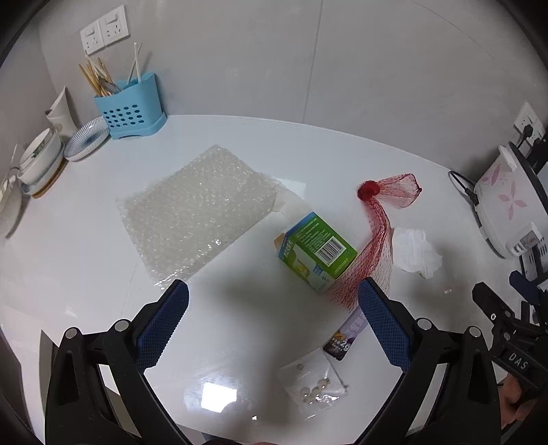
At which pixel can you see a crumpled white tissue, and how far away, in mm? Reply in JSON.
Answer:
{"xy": [416, 253], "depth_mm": 266}

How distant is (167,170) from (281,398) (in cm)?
38.7

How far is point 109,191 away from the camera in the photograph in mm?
311

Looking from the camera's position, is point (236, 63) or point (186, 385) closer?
point (186, 385)

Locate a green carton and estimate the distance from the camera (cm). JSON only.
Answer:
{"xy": [315, 252], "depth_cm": 22.1}

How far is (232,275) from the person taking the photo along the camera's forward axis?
253mm

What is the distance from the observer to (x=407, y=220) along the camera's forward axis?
0.31 m

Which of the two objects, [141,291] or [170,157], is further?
[170,157]

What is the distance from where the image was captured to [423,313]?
23.1cm

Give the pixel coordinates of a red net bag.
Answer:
[380,219]

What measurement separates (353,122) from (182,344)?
0.49 metres

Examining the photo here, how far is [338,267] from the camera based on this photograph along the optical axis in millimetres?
212

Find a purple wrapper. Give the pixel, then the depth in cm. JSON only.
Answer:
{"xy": [346, 335], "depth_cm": 21.4}

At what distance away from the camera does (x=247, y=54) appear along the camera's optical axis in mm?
290

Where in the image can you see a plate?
(87, 142)

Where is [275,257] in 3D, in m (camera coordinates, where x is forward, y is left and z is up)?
(0.268, -0.005, -0.041)

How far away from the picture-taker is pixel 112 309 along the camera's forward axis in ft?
0.70

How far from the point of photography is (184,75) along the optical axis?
33.2 cm

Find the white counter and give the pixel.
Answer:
(86, 274)

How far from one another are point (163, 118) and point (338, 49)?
0.40 metres

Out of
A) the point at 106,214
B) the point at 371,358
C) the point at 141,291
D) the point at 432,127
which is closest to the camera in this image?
the point at 371,358

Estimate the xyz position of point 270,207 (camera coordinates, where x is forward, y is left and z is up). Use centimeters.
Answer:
(30.5, 0.3, 2.6)

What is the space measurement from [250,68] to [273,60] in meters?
0.05
